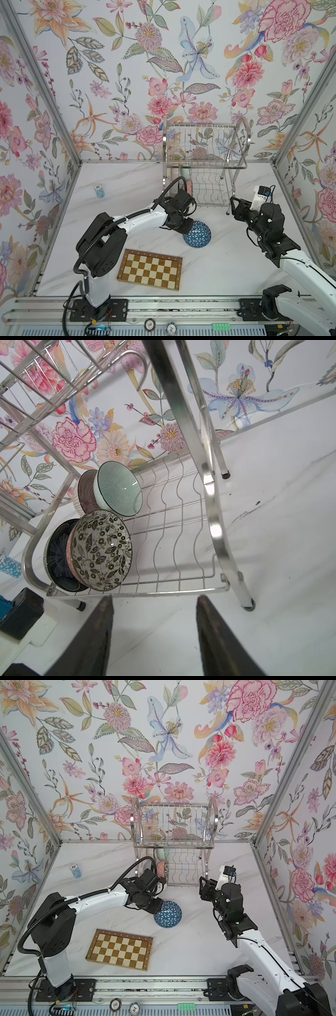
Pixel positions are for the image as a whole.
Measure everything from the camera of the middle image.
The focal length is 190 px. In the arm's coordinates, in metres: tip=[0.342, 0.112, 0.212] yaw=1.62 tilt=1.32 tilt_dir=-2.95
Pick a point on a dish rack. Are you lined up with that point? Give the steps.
Dish rack: pixel (215, 525)
Where the gripper would land if lowered straight down: (237, 664)
Error right in the picture ≈ 0.036 m, after correcting for the viewing angle (in raw pixels, the point is left of the landing spot)
Error up in the picture ≈ 0.074 m
Picture right, in the arm's axes = (cos(yaw), sin(yaw)) = (cos(1.62), sin(1.62)) = (-0.049, 0.999)
Picture up, in the arm's axes = (-sin(yaw), cos(yaw)) = (-0.999, -0.049)
Move = error right * picture right + error up * picture up = 0.036 * (-0.049, 0.999) + 0.074 * (-0.999, -0.049) = (-0.076, 0.032) m
New position = tip + move = (0.342, 0.112) + (-0.076, 0.032) = (0.266, 0.144) m
Distance to move = sqrt((-0.076)^2 + 0.032^2) = 0.082 m
Lined up (within 0.02 m)? 0.082 >= 0.02, so no
